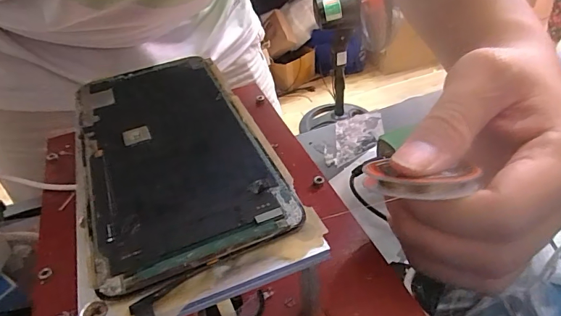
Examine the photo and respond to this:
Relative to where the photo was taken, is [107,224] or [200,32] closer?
[107,224]

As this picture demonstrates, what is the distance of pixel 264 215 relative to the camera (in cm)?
14.4

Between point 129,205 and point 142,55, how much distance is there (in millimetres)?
349

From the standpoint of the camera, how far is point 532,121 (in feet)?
0.576

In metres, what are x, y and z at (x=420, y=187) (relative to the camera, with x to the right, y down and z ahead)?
(0.059, 0.012, 0.170)

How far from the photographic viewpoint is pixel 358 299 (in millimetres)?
177

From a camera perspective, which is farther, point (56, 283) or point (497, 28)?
point (497, 28)

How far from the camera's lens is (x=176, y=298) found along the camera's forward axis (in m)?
0.124

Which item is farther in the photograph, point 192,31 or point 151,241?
point 192,31

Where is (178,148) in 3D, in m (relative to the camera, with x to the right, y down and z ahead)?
(-0.045, -0.004, 0.178)

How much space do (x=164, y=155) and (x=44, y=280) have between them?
9.0 cm

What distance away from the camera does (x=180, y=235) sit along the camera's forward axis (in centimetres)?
14.1

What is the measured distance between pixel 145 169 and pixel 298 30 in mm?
1829

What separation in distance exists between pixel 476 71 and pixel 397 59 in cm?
193.7

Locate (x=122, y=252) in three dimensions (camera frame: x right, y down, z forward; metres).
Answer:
(-0.053, 0.032, 0.137)

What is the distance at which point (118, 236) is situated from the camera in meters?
0.142

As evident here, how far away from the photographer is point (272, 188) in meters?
0.154

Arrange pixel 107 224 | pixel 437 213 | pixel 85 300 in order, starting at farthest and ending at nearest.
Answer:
pixel 437 213, pixel 107 224, pixel 85 300

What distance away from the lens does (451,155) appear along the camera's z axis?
0.171 m

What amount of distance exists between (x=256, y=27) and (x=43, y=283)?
0.473m

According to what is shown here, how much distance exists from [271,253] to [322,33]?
5.933ft

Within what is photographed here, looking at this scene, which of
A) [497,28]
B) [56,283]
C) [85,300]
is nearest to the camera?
[85,300]

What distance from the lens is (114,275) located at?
131 millimetres
